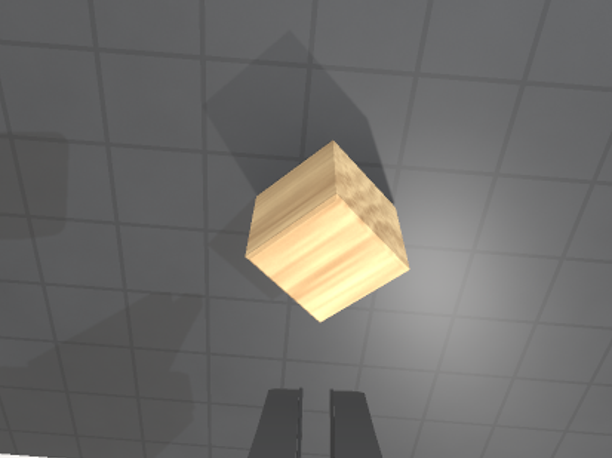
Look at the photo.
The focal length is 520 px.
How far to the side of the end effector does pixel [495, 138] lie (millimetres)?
70 millimetres to the right.
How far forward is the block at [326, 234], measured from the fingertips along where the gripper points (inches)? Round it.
3 inches.
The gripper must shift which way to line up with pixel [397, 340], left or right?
Right.
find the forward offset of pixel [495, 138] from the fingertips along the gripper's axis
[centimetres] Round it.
11 centimetres.
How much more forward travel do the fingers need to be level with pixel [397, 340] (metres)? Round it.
0.11 metres.
